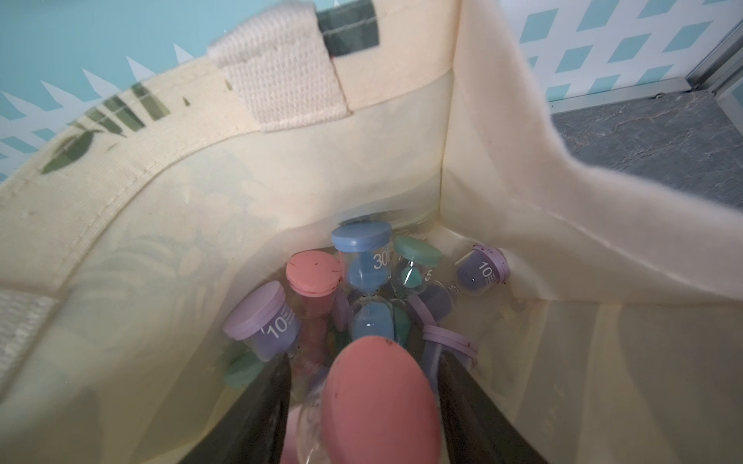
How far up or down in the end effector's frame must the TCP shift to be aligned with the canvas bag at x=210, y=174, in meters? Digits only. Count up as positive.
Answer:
0.053
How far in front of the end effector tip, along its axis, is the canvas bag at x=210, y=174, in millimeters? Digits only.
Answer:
56
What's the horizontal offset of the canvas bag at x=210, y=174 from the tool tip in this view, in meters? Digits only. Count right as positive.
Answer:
-0.074
